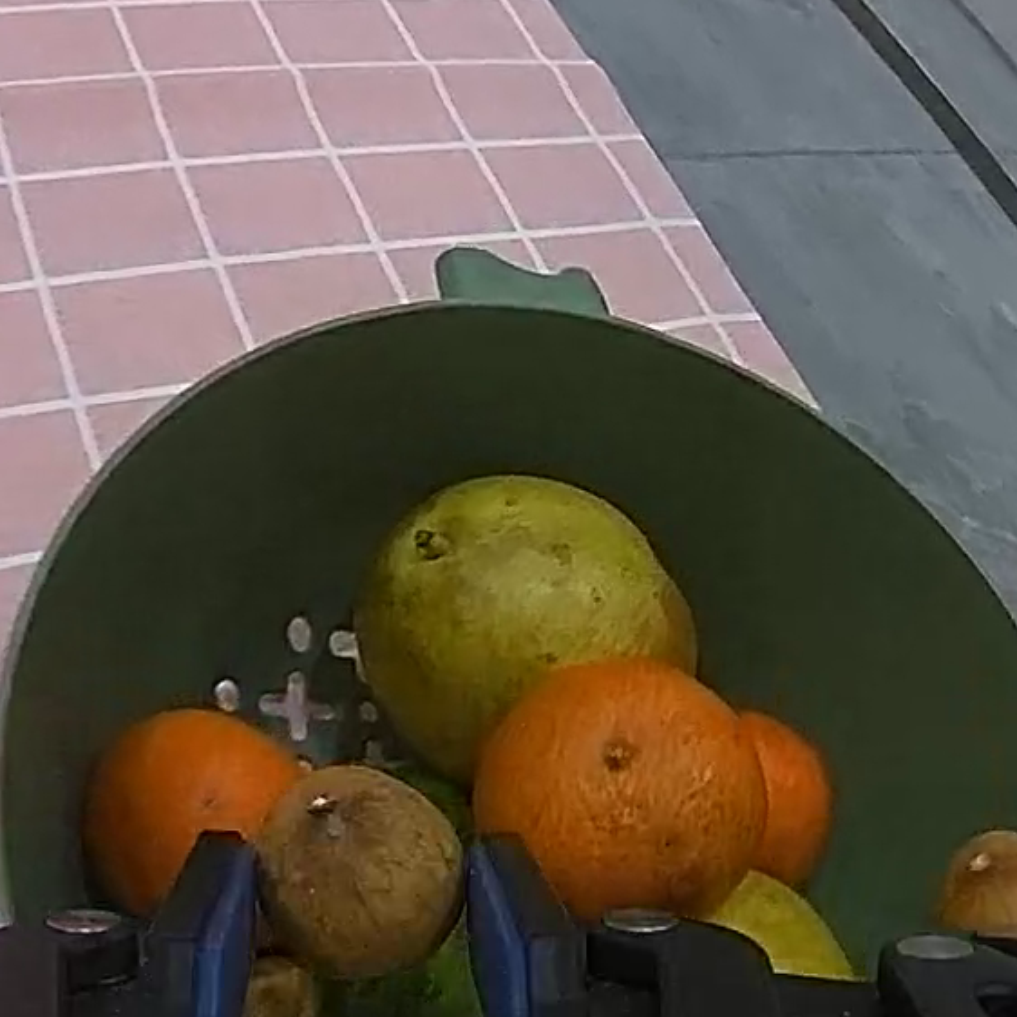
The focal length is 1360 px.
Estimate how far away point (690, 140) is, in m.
1.143
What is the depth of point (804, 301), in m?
1.061
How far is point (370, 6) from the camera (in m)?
0.427
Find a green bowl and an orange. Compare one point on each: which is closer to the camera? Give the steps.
Green bowl: at (212, 551), depth ≈ 23.1 cm
Orange: at (616, 771), depth ≈ 19.8 cm
Comparison: 19.8 < 23.1
Closer to the camera: orange
